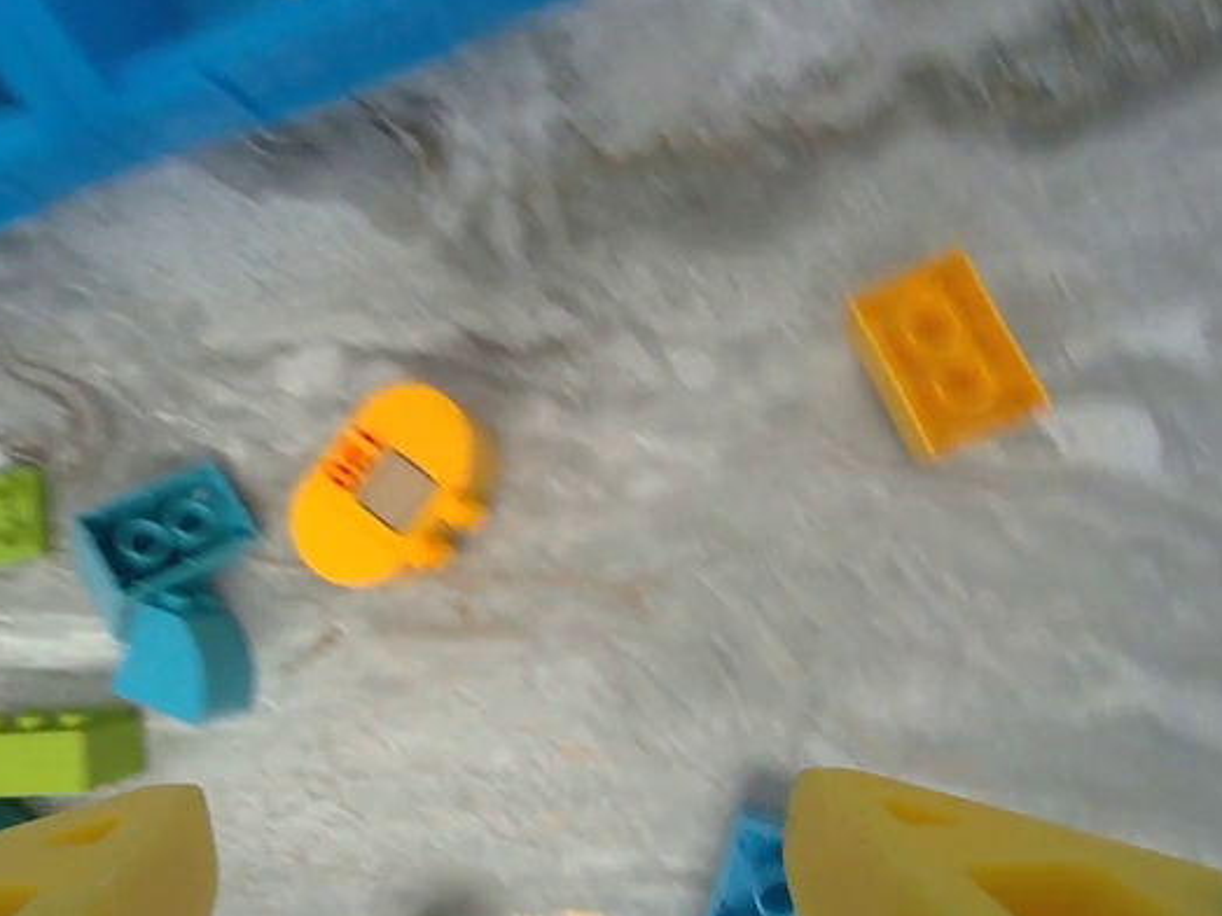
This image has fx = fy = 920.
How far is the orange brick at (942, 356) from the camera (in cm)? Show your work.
Physical size: about 4.8 cm
Edge pixels: (899, 274), (985, 437)
Size in pixels = sqrt((985 - 899)^2 + (437 - 274)^2) = 184 px
Depth = focal length * physical size / size in pixels = 920 * 4.8 / 184 = 24.0 cm
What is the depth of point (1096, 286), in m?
0.248
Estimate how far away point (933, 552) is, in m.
0.251
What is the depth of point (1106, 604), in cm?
23.9
